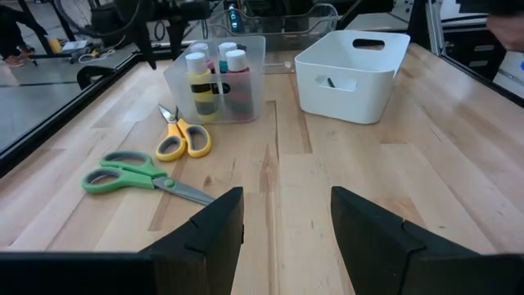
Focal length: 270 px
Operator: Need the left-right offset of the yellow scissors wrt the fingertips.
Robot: Left: 12.2 cm
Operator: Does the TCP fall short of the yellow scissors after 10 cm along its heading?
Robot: Yes
